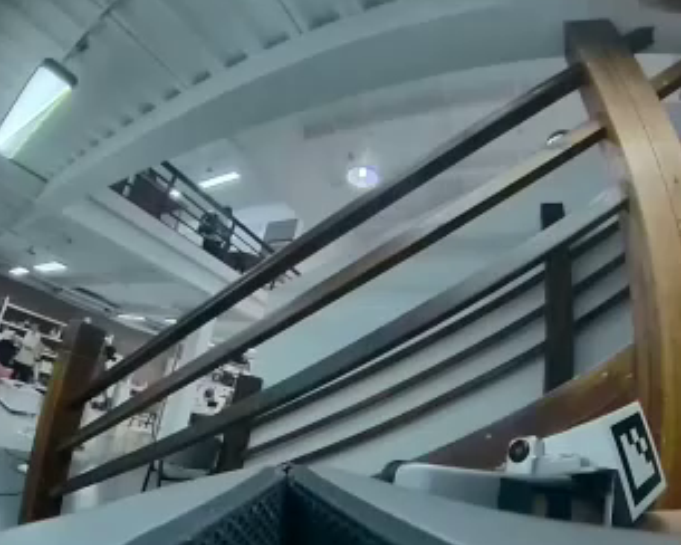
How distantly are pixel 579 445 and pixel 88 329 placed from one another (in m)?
1.79

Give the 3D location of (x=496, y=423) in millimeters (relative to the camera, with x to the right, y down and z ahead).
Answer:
(369, 338, 717)

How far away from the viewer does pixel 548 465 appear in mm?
188

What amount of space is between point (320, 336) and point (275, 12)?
220.7 centimetres

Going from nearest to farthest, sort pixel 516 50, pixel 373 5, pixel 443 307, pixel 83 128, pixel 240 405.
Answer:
pixel 443 307
pixel 240 405
pixel 516 50
pixel 373 5
pixel 83 128

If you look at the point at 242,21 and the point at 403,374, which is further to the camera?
the point at 403,374

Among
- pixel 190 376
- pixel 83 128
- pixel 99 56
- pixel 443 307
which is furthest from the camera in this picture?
pixel 83 128

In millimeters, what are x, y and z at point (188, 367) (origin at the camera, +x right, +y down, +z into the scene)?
(-477, 300, 968)

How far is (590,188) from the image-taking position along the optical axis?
2254 mm

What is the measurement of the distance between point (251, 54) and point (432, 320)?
1513mm

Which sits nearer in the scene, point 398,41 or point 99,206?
point 398,41

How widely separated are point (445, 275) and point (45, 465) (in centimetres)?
274.3

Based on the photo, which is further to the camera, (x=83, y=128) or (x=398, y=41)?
(x=83, y=128)

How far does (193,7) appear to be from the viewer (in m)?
1.23

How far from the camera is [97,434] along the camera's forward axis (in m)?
1.06

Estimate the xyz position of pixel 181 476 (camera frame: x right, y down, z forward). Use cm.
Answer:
(-119.3, 159.0, 214.5)

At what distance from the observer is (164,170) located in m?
4.48

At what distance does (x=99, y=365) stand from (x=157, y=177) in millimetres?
3507

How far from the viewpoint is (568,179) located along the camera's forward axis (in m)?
2.37

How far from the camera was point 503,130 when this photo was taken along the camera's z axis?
3.130 ft

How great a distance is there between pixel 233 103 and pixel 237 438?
232.0cm

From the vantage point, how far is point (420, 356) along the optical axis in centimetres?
226.2

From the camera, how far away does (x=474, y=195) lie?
0.86 metres
